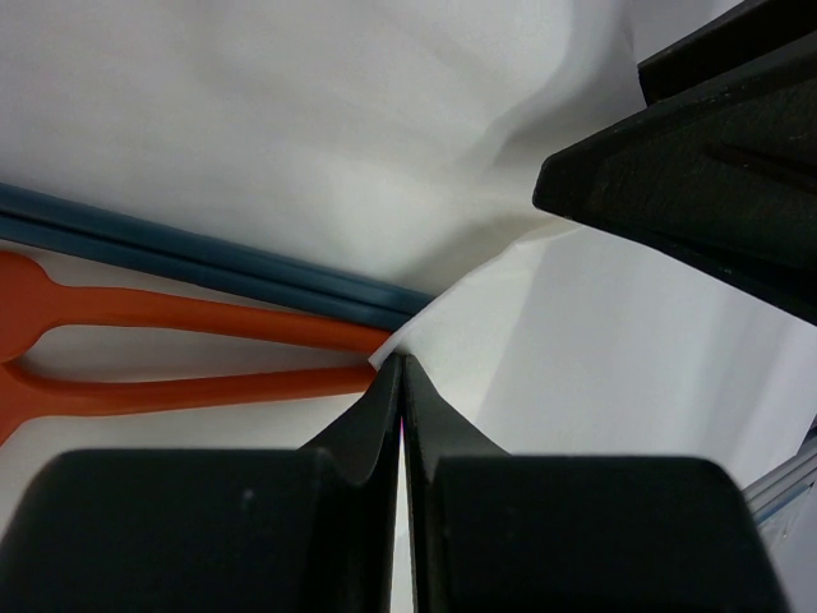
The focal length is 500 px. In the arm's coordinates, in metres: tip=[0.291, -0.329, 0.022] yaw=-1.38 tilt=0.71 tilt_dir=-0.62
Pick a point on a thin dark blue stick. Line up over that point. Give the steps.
Thin dark blue stick: at (21, 203)
Spot straight below the gripper: (383, 358)
Gap right in the picture ≈ -0.078 m
Gap up in the picture ≈ 0.058 m
Picture right, in the arm's axes = (cos(yaw), sin(yaw)) = (cos(-1.38), sin(-1.38)) = (0.190, -0.982)
Picture up, in the arm's axes = (-sin(yaw), cos(yaw)) = (0.982, 0.190)
Move = gap right × picture right + gap up × picture up = -0.078 × (0.190, -0.982) + 0.058 × (0.982, 0.190) = (0.042, 0.088) m
Target = tip + move = (0.291, -0.329) + (0.042, 0.088) = (0.333, -0.241) m
Length of the move = √(0.042² + 0.088²) = 0.098 m
Lined up before moving (within 0.02 m)? 0.098 ≥ 0.02, so no
